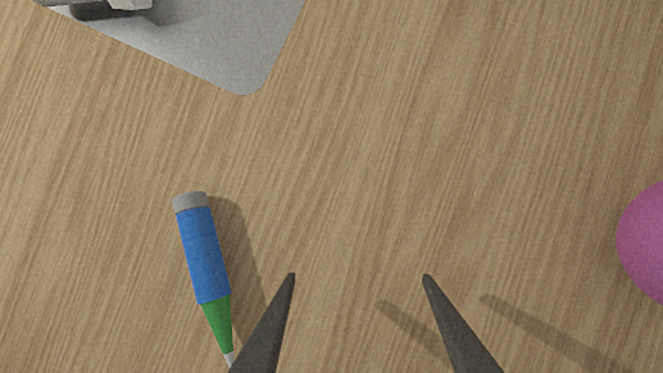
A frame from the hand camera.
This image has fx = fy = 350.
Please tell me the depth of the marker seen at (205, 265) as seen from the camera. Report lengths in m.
The marker seen at (205, 265) sits about 0.19 m away.

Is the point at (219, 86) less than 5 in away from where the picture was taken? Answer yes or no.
No

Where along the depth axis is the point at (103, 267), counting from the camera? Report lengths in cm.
That's 22 cm.

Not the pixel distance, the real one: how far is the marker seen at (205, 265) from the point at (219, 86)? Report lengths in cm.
That's roughly 11 cm.

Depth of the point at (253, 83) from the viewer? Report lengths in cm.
Close to 21 cm.

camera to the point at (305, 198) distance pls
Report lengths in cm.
Roughly 20 cm.

